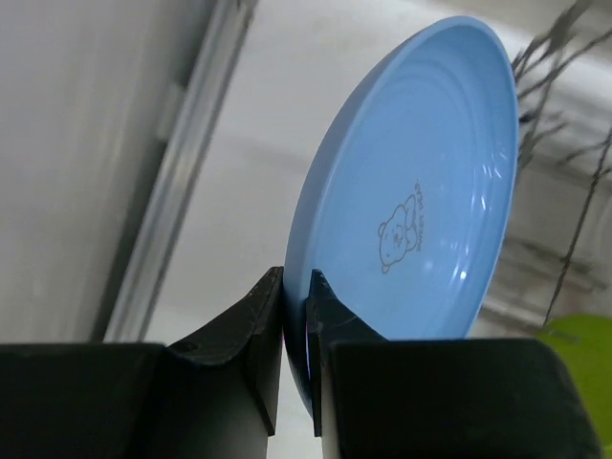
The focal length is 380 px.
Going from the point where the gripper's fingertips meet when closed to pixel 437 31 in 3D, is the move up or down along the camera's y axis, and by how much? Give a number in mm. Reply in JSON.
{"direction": "up", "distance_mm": 95}

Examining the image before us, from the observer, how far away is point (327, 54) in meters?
0.43

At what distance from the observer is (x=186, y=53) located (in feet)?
1.56

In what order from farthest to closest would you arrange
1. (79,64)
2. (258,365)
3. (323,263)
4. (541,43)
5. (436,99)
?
1. (541,43)
2. (79,64)
3. (436,99)
4. (323,263)
5. (258,365)

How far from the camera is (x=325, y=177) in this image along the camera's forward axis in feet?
0.37

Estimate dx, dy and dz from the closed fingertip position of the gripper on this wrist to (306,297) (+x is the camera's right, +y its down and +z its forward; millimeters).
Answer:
(5, 3, -36)

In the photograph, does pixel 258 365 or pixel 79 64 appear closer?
pixel 258 365

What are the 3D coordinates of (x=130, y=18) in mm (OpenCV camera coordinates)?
(-185, -225, 384)

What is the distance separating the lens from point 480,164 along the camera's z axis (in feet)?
0.72

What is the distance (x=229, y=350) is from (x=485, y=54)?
172mm

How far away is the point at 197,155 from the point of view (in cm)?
43.7

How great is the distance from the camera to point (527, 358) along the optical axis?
3.3cm

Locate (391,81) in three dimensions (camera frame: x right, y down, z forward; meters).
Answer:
(0.033, -0.061, 0.149)

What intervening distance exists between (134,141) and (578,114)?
540 mm

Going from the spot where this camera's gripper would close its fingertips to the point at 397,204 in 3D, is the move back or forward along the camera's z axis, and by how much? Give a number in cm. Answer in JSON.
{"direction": "forward", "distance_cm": 3.2}

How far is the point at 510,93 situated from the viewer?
0.638 ft

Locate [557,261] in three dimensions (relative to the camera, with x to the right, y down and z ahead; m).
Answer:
(0.301, 0.032, 0.447)

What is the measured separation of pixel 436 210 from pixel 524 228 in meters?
0.30

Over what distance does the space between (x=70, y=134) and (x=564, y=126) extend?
53.8 cm

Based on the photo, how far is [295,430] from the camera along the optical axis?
0.45 m

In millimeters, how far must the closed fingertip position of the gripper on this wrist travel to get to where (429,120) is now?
99

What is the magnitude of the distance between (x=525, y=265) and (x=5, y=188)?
52.6 centimetres

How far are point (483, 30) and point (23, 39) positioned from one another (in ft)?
1.00

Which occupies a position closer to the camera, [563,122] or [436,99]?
[436,99]

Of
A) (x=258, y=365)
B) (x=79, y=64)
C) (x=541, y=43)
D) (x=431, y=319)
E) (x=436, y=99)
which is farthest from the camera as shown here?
(x=541, y=43)

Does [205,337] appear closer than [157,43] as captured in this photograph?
Yes

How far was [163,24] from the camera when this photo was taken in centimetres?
44.7
